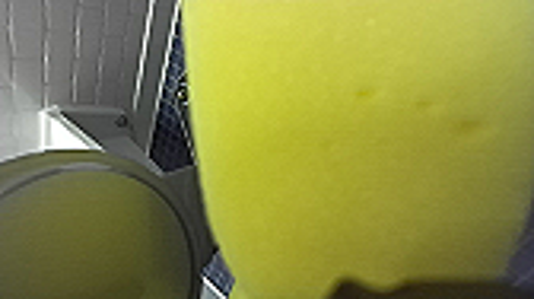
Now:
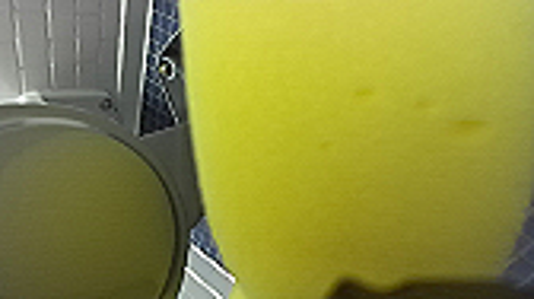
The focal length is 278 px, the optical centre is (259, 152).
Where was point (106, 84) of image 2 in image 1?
[123, 102]
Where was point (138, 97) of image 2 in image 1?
[152, 115]
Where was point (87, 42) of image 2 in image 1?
[109, 62]
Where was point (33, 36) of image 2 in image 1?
[60, 55]
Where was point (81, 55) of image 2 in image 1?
[102, 74]
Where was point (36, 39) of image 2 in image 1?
[63, 58]
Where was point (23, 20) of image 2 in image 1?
[53, 40]
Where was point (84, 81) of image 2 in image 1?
[103, 98]
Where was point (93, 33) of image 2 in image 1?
[116, 54]
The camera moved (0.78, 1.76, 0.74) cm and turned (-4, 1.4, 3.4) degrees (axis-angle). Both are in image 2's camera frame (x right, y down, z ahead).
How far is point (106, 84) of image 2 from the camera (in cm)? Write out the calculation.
Match in image 1: (123, 102)
Lens distortion: small
Without the rotation = (123, 102) rotated by (4, -1.4, -3.4) degrees = (109, 90)
Shift in y = 90 - 84 = 6 px, too small to triangulate
Estimated depth ≈ 100.7 cm
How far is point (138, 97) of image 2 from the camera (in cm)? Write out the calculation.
Match in image 1: (152, 115)
Lens distortion: small
Without the rotation = (152, 115) rotated by (4, -1.4, -3.4) degrees = (140, 101)
Shift in y = 101 - 97 = 4 px, too small to triangulate
Estimated depth ≈ 117.2 cm
